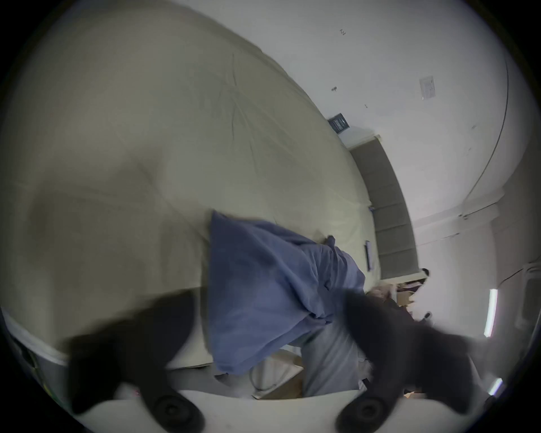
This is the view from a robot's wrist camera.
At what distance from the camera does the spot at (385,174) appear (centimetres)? 98.1
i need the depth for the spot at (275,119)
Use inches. 12.5
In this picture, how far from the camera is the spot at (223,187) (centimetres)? 17.1
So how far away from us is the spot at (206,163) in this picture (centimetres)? 15.8
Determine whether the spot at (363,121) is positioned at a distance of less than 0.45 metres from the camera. No
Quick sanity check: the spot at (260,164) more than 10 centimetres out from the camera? Yes
